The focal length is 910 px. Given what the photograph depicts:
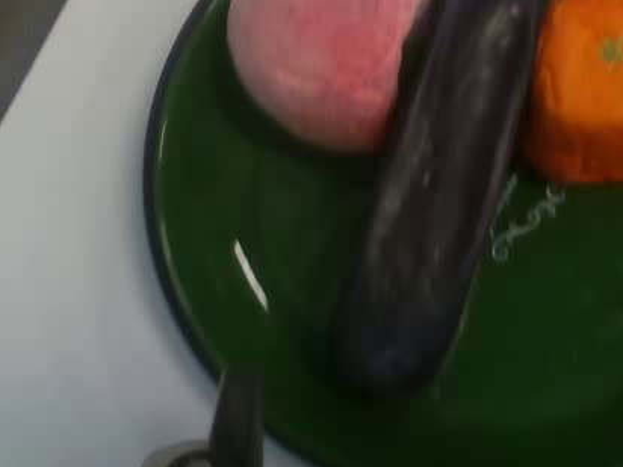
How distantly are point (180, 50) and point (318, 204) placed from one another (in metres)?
0.074

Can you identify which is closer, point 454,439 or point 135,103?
point 454,439

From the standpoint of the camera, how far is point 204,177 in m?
0.328

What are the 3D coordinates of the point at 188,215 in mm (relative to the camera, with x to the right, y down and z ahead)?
(-43, -6, 319)

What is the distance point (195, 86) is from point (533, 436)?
16.5 cm

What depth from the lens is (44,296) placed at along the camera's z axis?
0.343m

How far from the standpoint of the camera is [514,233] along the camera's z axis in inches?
12.75

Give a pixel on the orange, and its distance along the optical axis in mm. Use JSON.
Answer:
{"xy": [607, 71], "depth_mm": 285}

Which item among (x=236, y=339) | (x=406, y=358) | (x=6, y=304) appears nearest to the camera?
(x=406, y=358)

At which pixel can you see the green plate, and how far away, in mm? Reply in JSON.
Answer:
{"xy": [289, 260], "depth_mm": 331}

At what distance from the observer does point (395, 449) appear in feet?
0.967

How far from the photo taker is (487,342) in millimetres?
315

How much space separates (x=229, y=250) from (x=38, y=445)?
3.87 inches

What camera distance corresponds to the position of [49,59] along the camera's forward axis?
0.365m

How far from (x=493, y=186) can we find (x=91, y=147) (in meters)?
0.159

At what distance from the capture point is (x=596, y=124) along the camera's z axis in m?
0.284

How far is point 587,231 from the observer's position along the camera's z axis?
1.052ft

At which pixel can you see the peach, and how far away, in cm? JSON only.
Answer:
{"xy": [327, 35], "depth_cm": 28.9}

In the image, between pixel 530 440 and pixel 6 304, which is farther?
pixel 6 304

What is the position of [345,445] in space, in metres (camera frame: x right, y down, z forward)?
(0.011, 0.068, 0.293)
